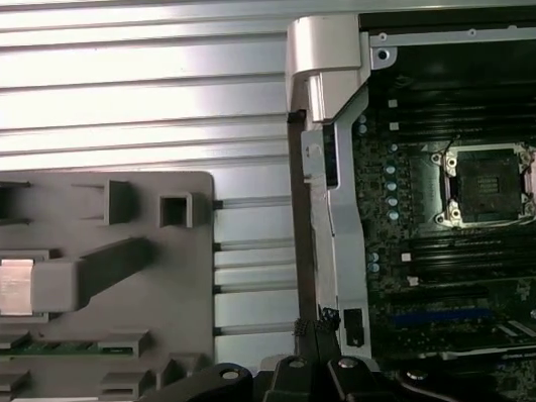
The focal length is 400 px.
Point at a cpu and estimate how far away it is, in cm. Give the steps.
Pixel: (11, 288)
Opposite edges: (11, 315), (12, 259)
Apparent size = sqrt((12 - 11)**2 + (315 - 259)**2) = 56 px
Real size ~ 5.1 cm
Distance from the camera = focal length * real size / apparent size = 400 * 5.1 / 56 = 36.4 cm
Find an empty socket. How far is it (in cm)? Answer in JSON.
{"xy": [483, 186], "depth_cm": 36.5}
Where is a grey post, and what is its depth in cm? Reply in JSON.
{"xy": [94, 269], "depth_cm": 26.1}
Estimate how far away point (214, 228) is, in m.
0.380
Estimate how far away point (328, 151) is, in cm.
22.9
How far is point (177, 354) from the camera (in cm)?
36.7
